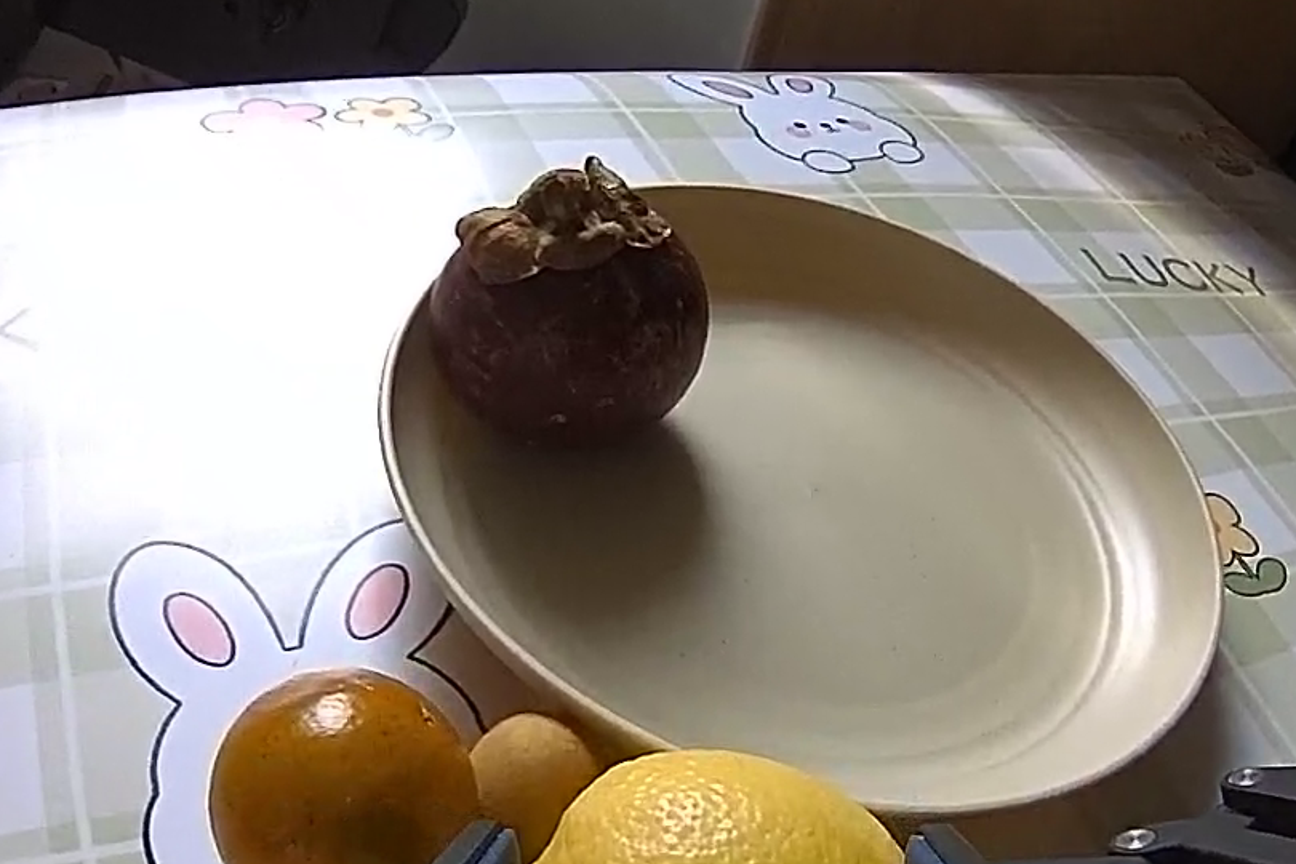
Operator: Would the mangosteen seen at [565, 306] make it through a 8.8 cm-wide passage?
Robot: Yep.
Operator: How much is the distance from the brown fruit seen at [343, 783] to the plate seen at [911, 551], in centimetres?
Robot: roughly 14.7 cm
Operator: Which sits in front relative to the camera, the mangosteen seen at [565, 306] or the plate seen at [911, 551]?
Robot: The mangosteen is nearer the lens.
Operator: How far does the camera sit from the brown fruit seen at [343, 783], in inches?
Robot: 6.3 in or so.
